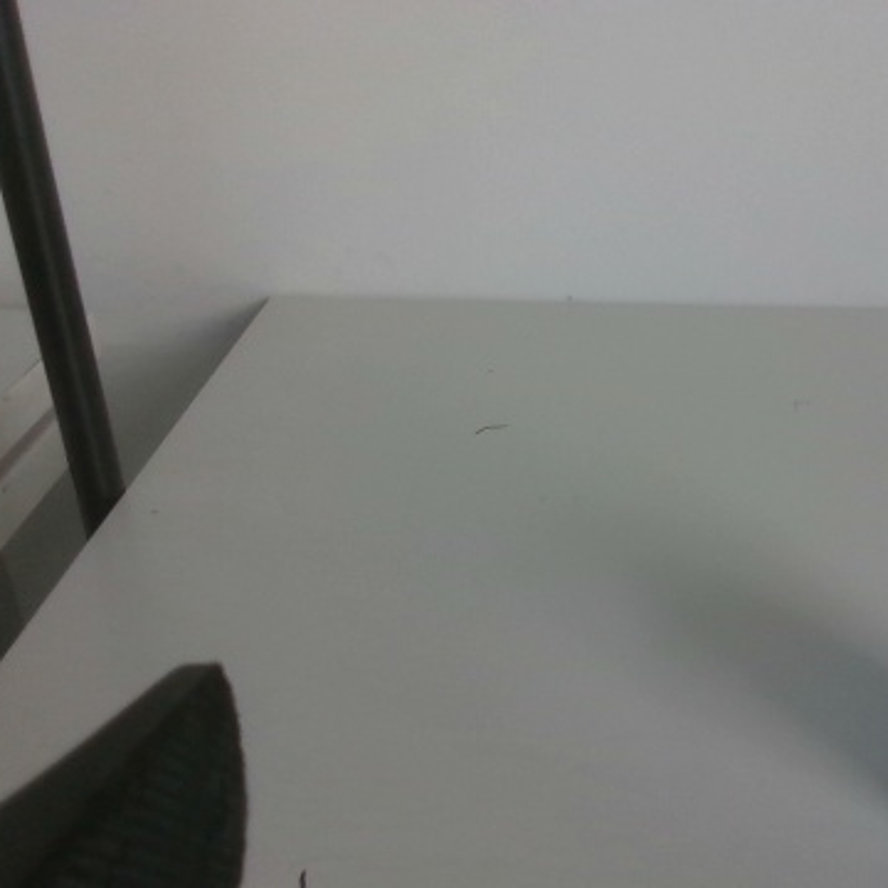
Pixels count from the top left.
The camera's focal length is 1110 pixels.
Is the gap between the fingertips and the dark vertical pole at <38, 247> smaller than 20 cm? no
